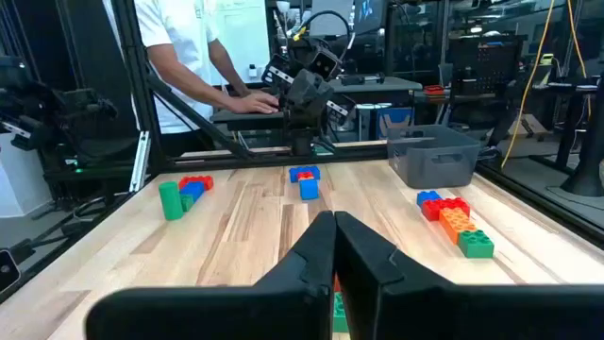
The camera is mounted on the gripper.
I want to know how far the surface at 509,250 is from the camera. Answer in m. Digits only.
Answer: 0.392
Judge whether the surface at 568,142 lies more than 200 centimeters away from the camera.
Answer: Yes
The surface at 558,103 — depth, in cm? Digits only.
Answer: 347.9
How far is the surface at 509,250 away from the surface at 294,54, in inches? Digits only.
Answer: 19.2
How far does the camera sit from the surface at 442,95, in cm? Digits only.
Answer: 230.4
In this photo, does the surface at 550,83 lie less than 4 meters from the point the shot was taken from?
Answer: Yes
